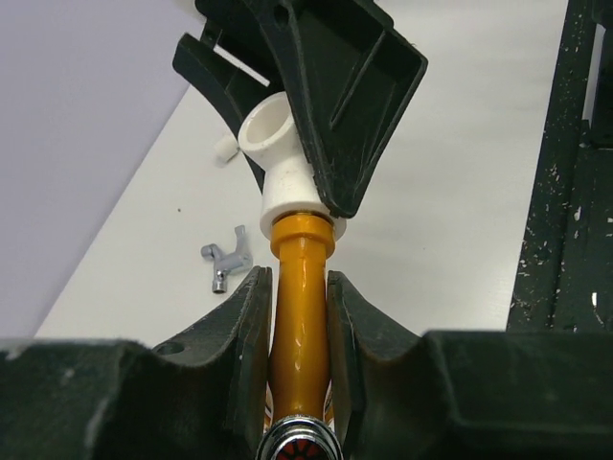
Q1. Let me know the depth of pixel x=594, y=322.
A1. That's 34.5 centimetres.

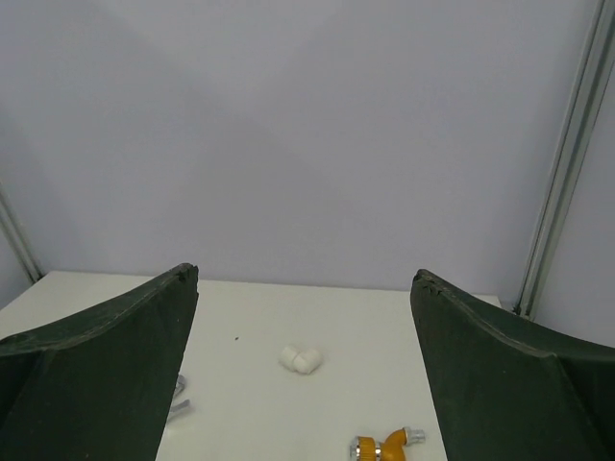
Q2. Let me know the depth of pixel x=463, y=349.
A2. That's 9.8 centimetres.

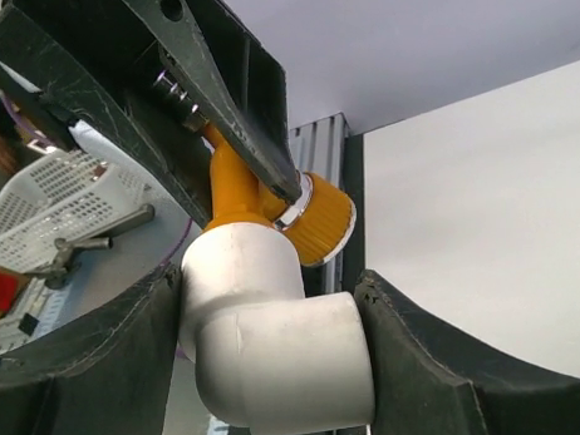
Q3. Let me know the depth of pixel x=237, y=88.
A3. That's 19.8 centimetres.

